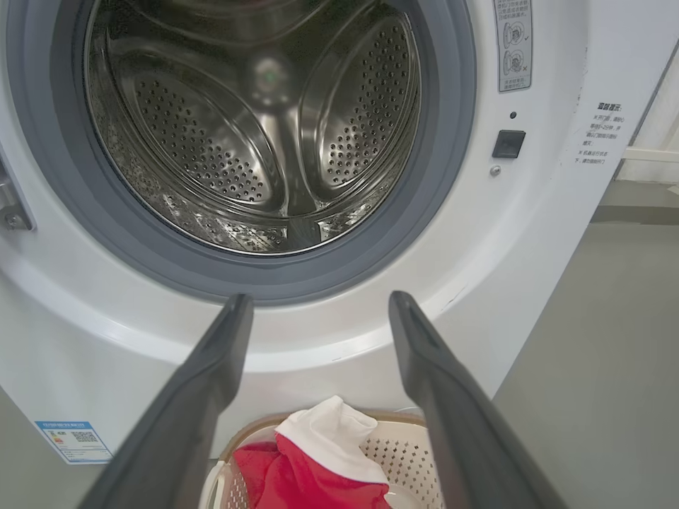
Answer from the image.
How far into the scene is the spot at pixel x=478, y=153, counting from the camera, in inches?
11.6 in
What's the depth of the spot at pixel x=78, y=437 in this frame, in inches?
17.0 in
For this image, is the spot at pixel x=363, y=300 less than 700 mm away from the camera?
Yes
